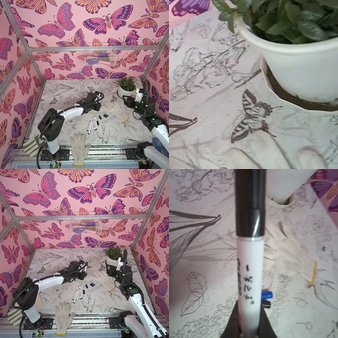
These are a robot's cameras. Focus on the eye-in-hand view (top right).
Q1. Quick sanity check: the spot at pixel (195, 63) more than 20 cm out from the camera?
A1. Yes.

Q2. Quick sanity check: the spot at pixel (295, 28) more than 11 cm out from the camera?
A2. Yes.

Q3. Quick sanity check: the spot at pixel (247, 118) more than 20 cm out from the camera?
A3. Yes.

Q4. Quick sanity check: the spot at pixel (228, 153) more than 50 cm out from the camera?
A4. No.

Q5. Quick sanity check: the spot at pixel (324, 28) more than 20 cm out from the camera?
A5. Yes.

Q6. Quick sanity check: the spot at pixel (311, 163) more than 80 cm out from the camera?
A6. No.

